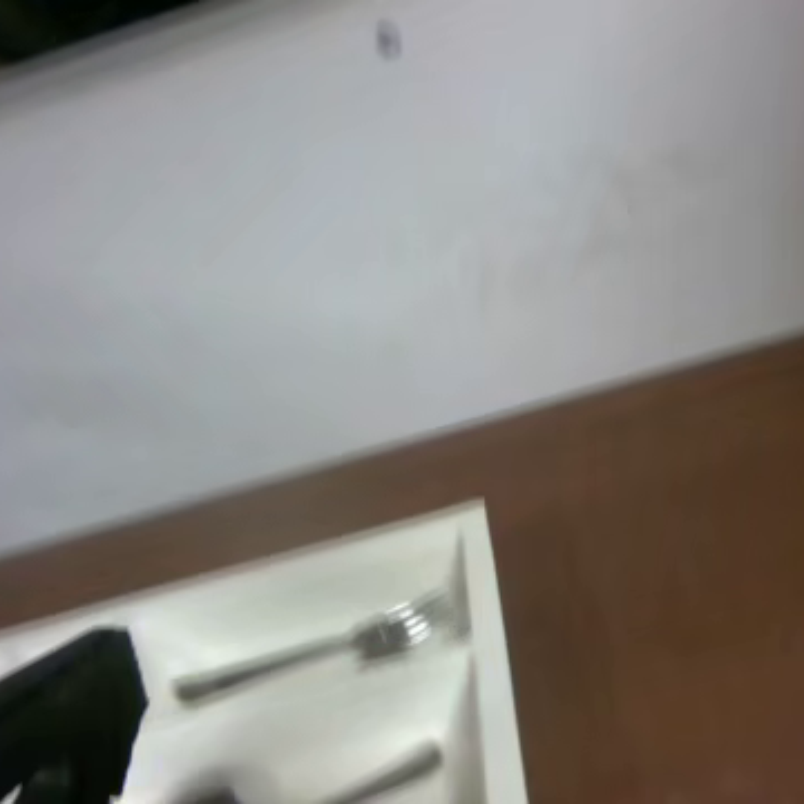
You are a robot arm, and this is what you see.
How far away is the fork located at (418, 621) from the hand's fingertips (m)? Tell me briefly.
The fork located at (418, 621) lies roughly 0.406m from the fingertips.
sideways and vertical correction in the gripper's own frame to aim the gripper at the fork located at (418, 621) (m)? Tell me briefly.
You'd move 0.042m left and 0.264m down.
